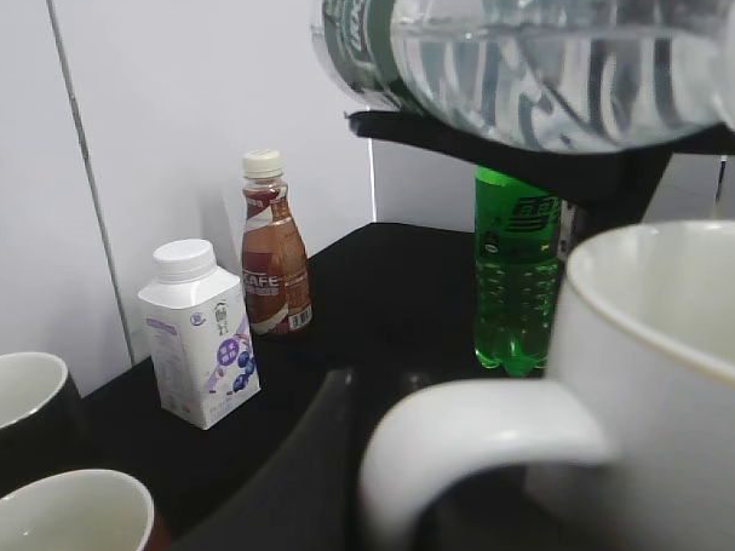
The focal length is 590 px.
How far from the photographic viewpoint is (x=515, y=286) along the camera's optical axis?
0.431 metres

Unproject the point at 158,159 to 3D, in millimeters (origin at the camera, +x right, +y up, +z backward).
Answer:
(-174, 97, -494)

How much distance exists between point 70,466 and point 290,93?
0.423 m

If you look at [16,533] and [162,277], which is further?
[162,277]

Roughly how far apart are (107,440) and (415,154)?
505 mm

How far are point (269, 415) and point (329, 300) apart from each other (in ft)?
0.603

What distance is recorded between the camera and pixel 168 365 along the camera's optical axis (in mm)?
421

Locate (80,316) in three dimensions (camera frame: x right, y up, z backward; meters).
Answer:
(-0.219, -0.031, -0.458)

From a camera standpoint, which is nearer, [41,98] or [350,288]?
[41,98]

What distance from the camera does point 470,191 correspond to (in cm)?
74.0

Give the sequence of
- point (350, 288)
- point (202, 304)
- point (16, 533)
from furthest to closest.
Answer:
point (350, 288) → point (202, 304) → point (16, 533)

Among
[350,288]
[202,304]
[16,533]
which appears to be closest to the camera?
[16,533]

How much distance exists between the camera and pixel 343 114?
719 mm

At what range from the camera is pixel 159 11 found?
473 mm

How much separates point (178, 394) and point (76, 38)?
0.262 m

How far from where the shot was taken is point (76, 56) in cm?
42.1

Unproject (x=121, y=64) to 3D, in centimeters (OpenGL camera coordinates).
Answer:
(-18.8, 16.1, -45.2)

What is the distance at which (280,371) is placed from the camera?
19.11 inches

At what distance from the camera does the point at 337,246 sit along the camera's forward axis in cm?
73.3

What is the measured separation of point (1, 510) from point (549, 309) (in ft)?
1.145

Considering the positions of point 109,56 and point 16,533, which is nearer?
point 16,533

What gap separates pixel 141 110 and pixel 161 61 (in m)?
0.046

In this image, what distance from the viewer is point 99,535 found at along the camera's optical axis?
267 mm
